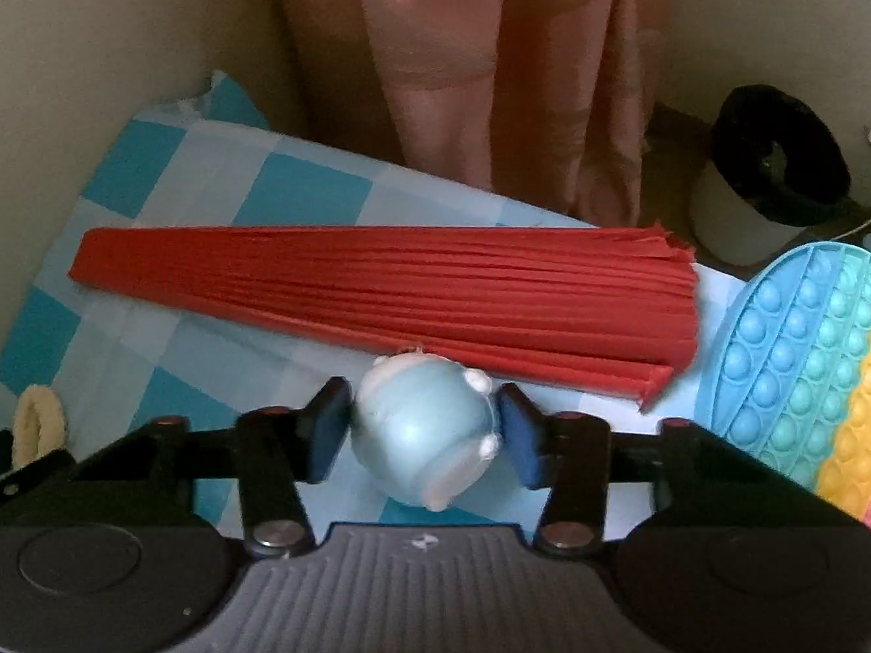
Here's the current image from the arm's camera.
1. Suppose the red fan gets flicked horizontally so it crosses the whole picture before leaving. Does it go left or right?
left
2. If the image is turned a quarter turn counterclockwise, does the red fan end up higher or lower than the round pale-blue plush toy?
higher
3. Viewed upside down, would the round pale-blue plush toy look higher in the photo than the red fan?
yes
